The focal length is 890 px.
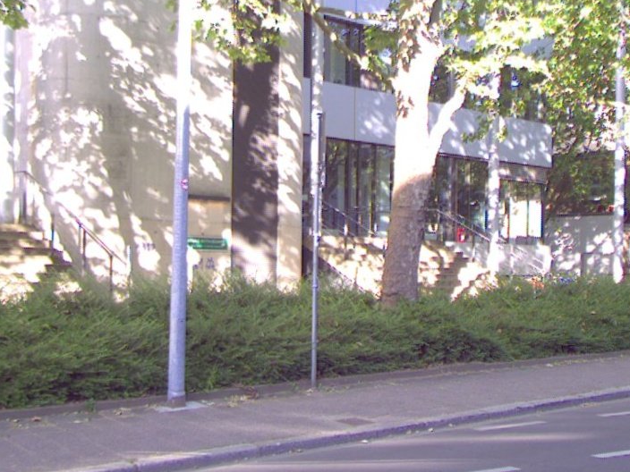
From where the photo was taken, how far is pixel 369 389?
1056cm

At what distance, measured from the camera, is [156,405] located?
9085 millimetres

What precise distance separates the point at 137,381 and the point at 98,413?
0.78 meters

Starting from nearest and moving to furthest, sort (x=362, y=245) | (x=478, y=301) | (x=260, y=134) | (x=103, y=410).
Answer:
(x=103, y=410)
(x=478, y=301)
(x=260, y=134)
(x=362, y=245)

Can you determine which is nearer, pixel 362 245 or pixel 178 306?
pixel 178 306

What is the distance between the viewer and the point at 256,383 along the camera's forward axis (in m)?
10.1

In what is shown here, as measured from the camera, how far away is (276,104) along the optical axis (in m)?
20.8

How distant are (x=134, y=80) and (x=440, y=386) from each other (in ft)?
33.6

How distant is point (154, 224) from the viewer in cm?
1856

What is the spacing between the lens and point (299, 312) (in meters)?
11.9

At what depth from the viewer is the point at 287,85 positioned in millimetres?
20992

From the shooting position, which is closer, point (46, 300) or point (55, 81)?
point (46, 300)

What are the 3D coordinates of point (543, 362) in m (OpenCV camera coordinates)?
(3.50, 1.88, 13.69)

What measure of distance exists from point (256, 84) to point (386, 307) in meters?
9.20

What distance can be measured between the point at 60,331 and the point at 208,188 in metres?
9.91

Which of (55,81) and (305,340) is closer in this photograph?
(305,340)

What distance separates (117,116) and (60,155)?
139 cm

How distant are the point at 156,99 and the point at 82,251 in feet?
11.4

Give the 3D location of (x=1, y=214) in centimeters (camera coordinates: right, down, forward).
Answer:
(-620, -40, 1737)

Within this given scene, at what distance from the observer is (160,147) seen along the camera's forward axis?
1870cm

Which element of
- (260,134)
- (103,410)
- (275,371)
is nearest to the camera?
(103,410)

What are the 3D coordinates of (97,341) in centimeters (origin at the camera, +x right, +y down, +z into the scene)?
(-233, 108, 941)

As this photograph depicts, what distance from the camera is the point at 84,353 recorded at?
9.01 m
